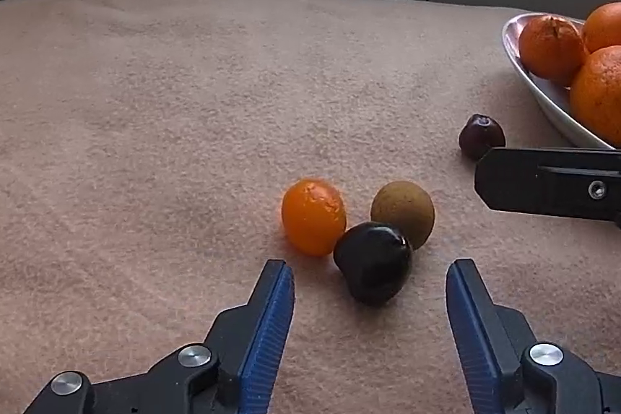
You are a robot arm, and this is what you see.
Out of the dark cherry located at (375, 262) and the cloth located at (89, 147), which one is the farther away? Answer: the cloth
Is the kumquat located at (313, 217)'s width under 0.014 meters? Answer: no
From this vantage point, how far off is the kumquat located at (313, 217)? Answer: 16 centimeters
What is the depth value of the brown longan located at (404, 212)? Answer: 16 centimeters
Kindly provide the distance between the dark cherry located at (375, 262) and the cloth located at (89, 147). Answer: 14 centimeters
